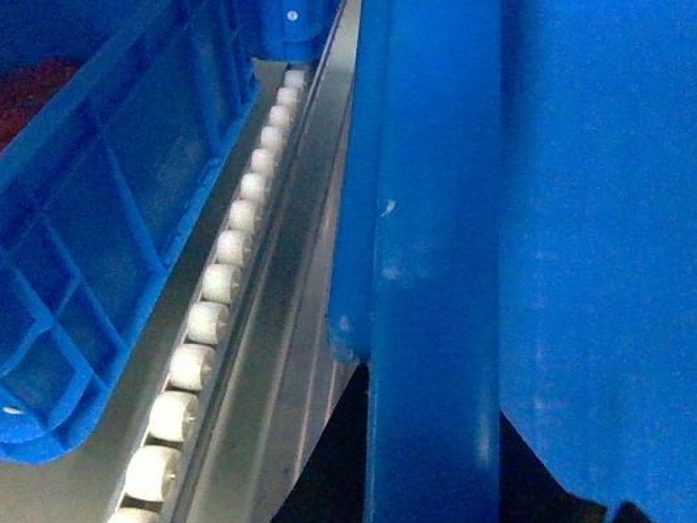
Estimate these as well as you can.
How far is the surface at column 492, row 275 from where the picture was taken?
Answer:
67 millimetres
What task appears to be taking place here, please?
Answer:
It looks like blue bins are being handled on a roller rack, though the exact task isn't clear.
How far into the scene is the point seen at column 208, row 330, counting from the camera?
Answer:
363 millimetres
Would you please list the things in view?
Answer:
Blue plastic bins, white rollers, metal rails, a dark object, something reddish
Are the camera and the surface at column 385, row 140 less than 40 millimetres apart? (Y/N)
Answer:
N
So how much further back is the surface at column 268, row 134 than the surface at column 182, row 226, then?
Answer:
98 millimetres
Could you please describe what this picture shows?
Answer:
A close-up view shows blue plastic bins or panels beside a grey metal track lined with a row of small white rollers, with something dark near the bottom edge.
